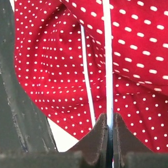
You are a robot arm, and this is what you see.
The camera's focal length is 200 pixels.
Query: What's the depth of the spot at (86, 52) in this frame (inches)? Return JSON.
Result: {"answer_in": 10.7}
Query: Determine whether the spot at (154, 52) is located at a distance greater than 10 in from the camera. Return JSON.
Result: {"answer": false}
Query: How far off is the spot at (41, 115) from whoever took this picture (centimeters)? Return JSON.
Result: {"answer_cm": 32.2}
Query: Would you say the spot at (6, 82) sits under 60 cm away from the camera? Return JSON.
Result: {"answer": true}
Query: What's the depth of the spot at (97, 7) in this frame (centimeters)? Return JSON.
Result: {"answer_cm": 18.9}
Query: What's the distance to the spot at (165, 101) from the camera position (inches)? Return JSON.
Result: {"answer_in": 8.8}
